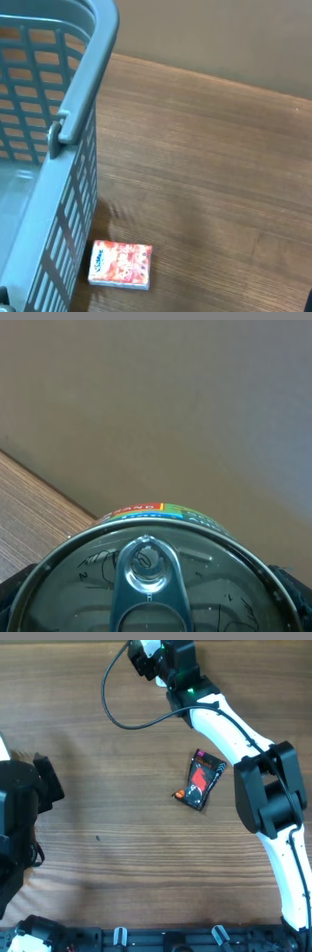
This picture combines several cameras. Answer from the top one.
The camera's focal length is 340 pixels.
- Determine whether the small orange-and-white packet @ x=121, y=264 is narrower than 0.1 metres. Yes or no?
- yes
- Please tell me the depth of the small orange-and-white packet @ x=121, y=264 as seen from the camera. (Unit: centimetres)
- 40.8 centimetres
